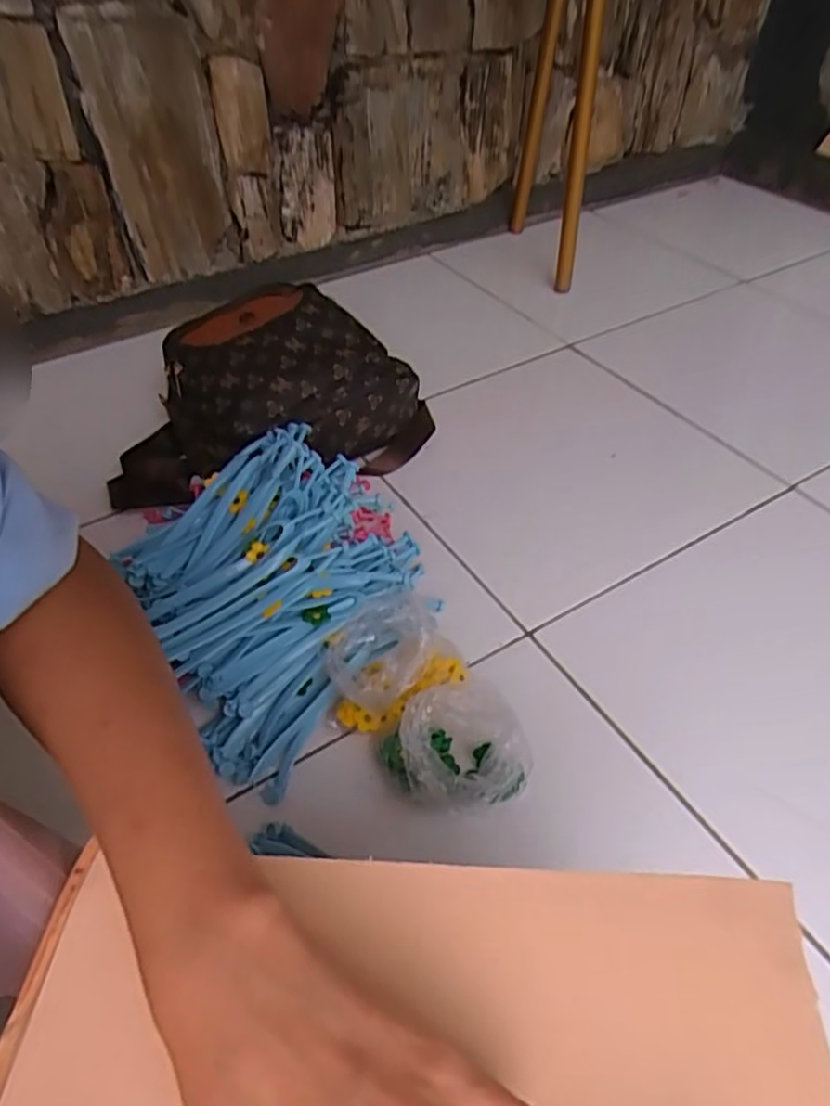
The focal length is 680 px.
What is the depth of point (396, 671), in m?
0.55
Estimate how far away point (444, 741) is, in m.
0.50
